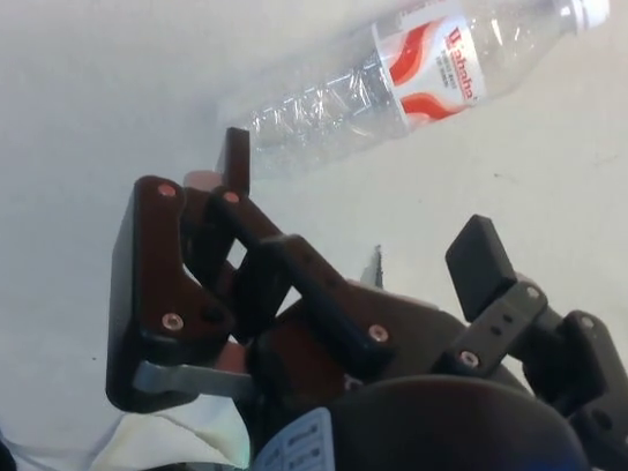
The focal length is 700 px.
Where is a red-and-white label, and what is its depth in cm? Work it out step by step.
Location: (431, 60)
Edges: (419, 26), (446, 116)
Apparent span = √((446 − 419)² + (116 − 26)²) = 94 px
True span ≈ 5.3 cm
Depth = focal length × true span / apparent span = 700 × 5.3 / 94 = 39.5 cm
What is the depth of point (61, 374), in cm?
67.2
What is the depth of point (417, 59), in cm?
38.5
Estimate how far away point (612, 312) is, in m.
0.609
